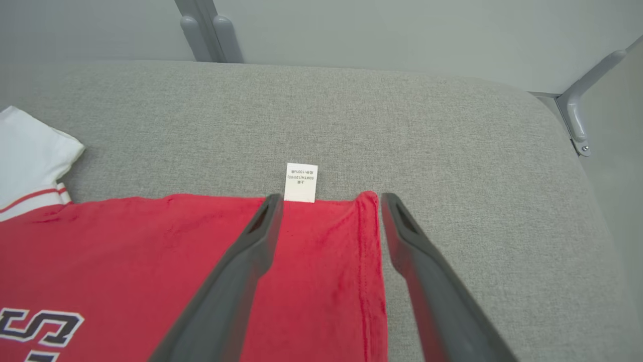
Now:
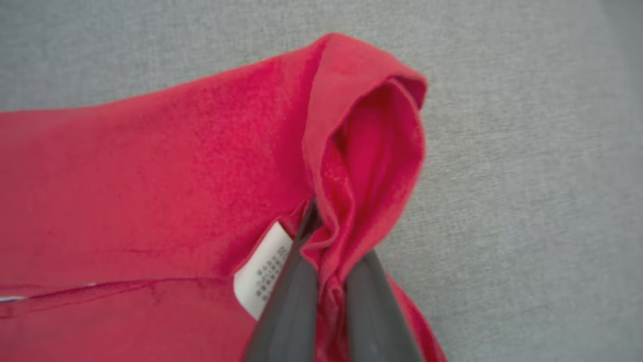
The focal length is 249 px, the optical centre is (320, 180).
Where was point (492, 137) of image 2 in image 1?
[533, 329]
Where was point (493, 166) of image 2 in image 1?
[533, 351]
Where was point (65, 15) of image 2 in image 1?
[280, 193]
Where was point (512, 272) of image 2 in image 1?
out of view
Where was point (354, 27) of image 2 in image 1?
[450, 238]
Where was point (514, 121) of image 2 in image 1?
[547, 320]
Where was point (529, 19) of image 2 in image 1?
[558, 247]
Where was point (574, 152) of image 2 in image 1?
[586, 347]
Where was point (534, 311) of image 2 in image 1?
out of view
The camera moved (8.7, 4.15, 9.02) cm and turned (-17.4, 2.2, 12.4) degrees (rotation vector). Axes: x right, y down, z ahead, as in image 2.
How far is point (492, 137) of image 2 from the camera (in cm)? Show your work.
In image 1: (533, 329)
Lens distortion: too large to triangulate
Depth by eye ≈ 13.0 cm
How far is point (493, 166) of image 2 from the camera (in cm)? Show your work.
In image 1: (533, 351)
Lens distortion: too large to triangulate
Depth by eye ≈ 12.9 cm
